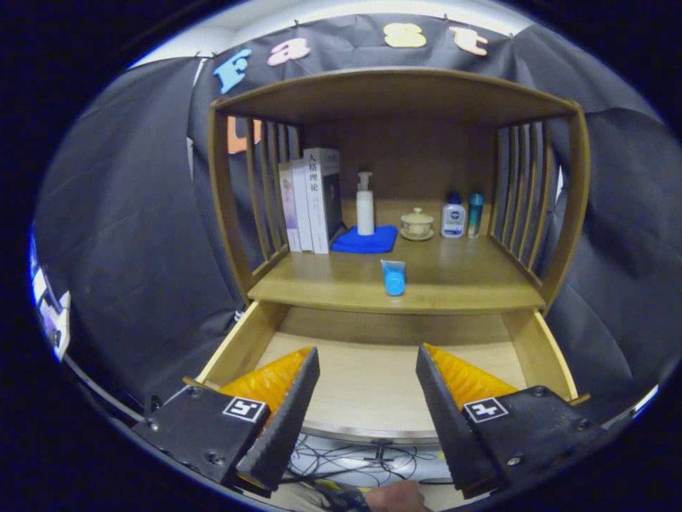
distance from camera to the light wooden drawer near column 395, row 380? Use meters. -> Roughly 0.303 meters
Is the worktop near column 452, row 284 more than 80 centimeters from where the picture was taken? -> No
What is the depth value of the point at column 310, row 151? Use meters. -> Roughly 0.419 meters
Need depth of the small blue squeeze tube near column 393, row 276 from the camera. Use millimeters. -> Roughly 339 millimeters
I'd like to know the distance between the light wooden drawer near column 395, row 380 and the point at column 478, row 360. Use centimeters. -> Roughly 15.0 centimeters
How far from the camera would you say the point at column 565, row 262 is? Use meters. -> Roughly 0.206 meters
